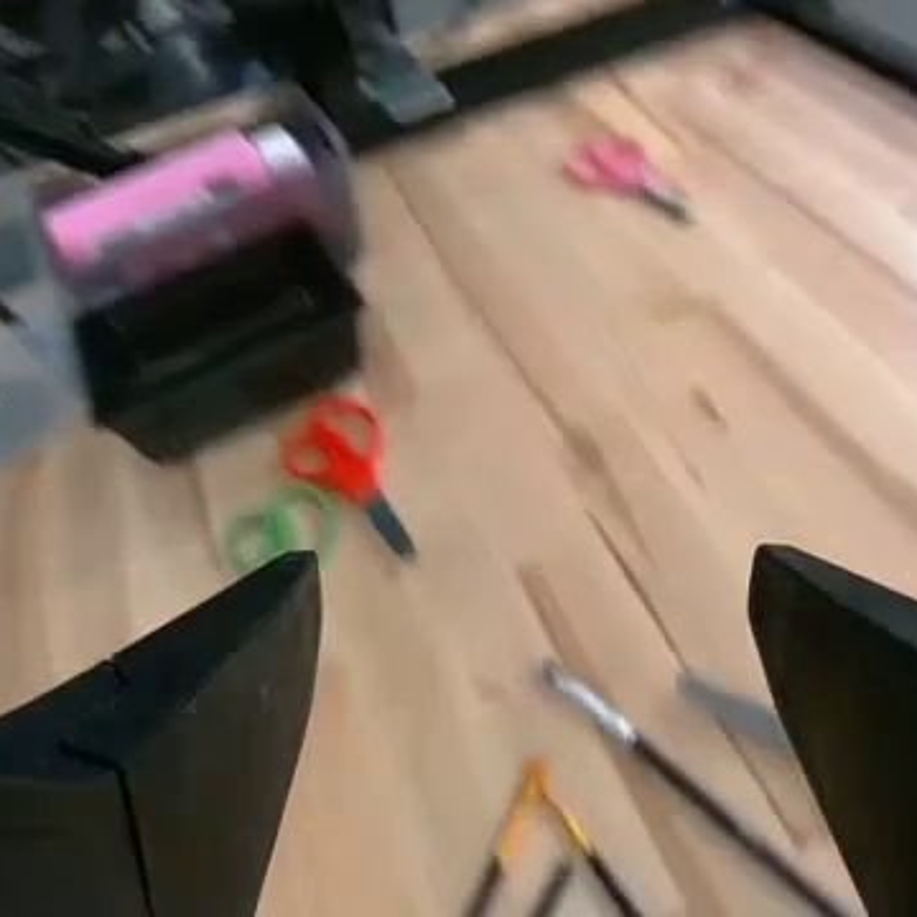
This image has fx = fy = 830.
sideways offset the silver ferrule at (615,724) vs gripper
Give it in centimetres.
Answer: 4.3 cm right.
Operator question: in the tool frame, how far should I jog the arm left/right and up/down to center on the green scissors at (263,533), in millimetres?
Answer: Go 121 mm left and 132 mm down.
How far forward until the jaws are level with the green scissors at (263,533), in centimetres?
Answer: Around 28.5 cm to go.
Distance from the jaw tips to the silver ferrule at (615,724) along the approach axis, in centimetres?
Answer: The silver ferrule at (615,724) is 17.0 cm ahead.
